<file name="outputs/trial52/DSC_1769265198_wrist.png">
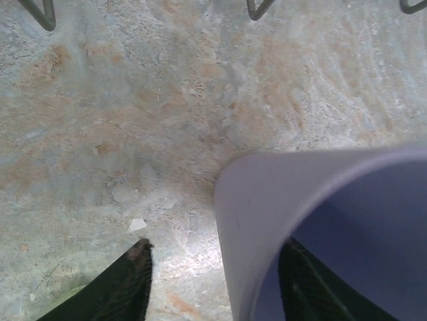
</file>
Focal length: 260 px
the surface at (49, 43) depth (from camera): 16 centimetres
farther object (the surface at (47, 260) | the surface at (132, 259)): the surface at (47, 260)
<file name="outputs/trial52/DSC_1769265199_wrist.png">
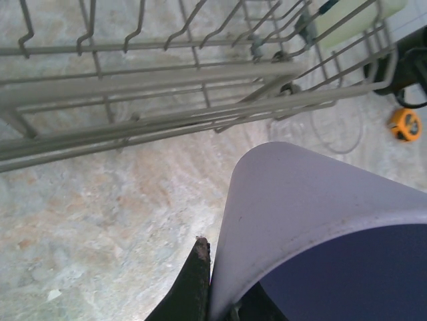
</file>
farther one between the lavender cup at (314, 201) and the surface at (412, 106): the surface at (412, 106)
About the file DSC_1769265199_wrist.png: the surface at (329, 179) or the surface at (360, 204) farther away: the surface at (329, 179)
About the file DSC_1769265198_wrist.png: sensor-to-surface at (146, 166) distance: 18 centimetres
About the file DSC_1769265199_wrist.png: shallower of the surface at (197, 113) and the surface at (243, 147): the surface at (197, 113)
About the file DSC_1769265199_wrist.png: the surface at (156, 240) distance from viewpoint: 29 centimetres
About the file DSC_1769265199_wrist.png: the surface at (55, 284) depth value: 25 centimetres
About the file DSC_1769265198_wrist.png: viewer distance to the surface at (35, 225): 16 centimetres
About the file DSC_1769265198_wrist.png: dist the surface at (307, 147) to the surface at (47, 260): 20 centimetres
